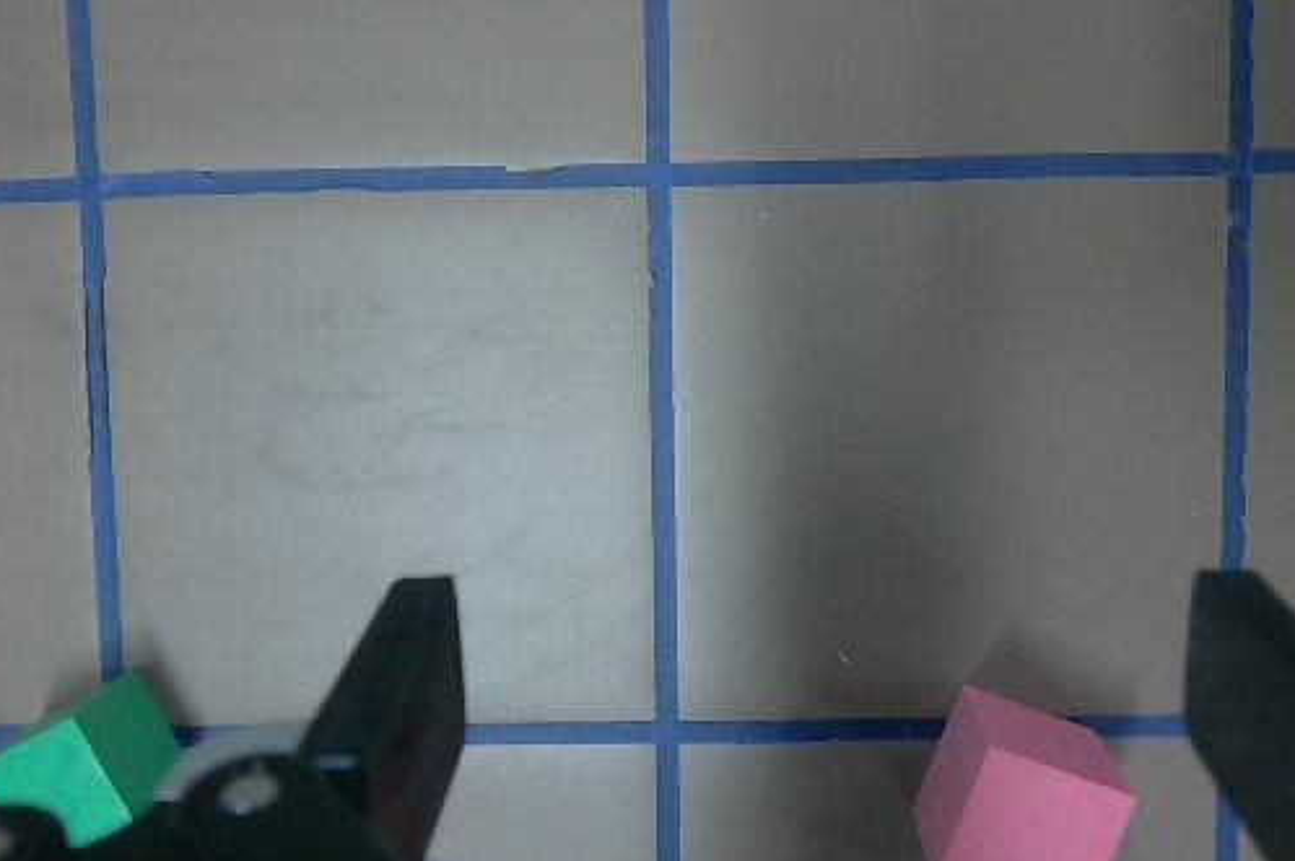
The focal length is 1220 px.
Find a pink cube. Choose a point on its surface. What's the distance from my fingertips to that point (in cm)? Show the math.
Where the fingertips would meet: pixel (822, 599), depth ≈ 15.9 cm
Pink cube: pixel (1021, 807), depth ≈ 45.9 cm
Ahead = object depth − fingertip depth = 45.9 − 15.9 = 30.0 cm
Right of the fingertips ≈ 9.7 cm
Down from the fingertips ≈ 15.2 cm
Straight-line distance = √(ahead² + right² + down²) = √(30.0² + 9.7² + 15.2²) = 35.0 cm
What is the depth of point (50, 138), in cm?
50.5
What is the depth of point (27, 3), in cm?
50.1
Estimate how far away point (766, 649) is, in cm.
51.8
